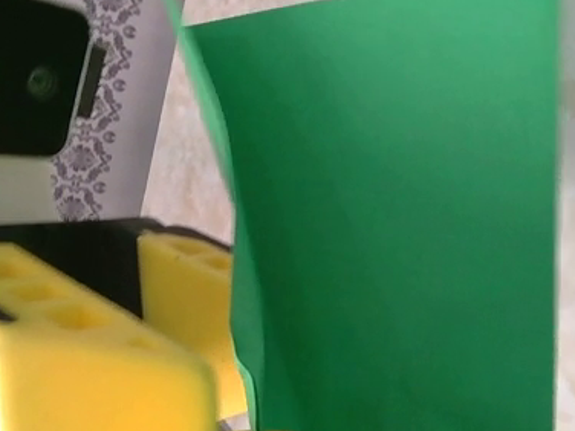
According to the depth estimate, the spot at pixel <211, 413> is 0.094 m from the camera.
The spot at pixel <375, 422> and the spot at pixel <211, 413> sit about 0.029 m from each other.
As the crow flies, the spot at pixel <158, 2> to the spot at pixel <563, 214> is 0.531 m.
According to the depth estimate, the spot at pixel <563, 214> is 0.254 m from the camera.
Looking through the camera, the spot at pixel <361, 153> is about 0.098 m away.
